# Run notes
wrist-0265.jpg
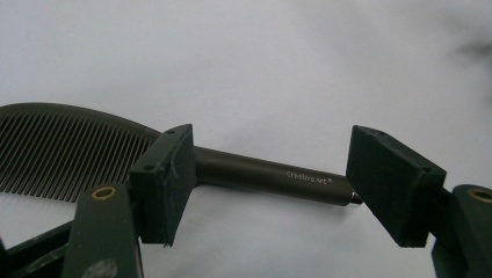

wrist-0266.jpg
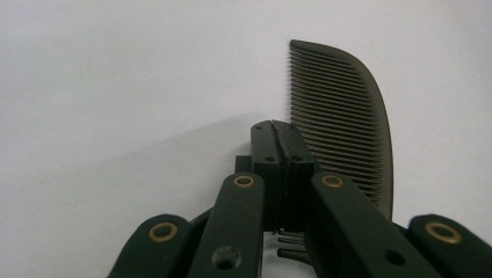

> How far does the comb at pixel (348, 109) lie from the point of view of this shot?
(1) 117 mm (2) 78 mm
1
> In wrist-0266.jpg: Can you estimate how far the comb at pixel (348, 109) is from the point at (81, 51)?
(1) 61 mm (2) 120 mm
2
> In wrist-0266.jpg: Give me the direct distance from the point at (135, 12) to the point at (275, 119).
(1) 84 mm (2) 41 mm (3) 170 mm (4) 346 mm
1
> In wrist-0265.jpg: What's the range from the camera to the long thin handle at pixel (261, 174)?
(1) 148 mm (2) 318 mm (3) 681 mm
1
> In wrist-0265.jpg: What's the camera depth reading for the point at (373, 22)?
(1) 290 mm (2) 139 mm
1
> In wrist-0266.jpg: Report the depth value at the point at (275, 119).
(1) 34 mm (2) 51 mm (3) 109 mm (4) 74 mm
3
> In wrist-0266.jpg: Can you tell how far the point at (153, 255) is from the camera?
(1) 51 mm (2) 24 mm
1
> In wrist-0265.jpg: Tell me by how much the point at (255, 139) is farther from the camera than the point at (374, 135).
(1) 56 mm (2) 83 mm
2
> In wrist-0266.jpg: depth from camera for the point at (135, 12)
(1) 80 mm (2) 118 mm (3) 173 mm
2
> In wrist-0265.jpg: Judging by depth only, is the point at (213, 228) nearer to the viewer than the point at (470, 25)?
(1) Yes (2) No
1
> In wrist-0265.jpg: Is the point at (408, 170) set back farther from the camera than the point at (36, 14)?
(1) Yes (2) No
2
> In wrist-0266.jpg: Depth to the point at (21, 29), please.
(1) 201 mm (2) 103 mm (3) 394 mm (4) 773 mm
2
